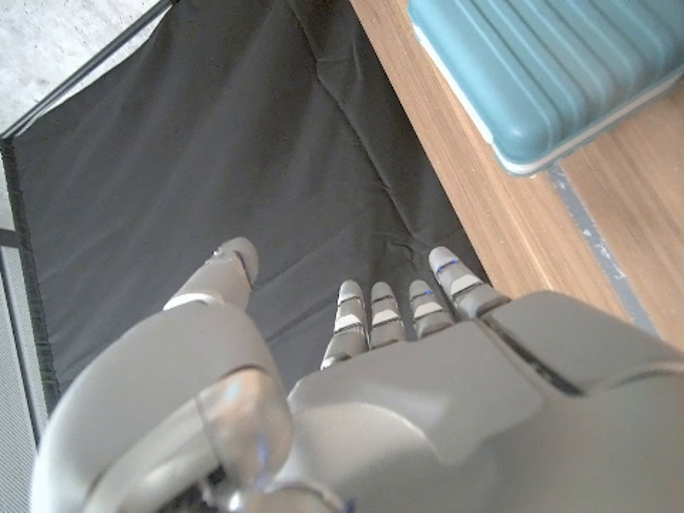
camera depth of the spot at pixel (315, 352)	0.520 m
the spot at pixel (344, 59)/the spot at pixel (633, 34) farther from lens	The spot at pixel (344, 59)
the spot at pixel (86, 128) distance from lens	0.744 m
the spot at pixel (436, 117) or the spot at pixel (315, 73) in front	The spot at pixel (436, 117)
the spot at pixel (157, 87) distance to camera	0.715 m
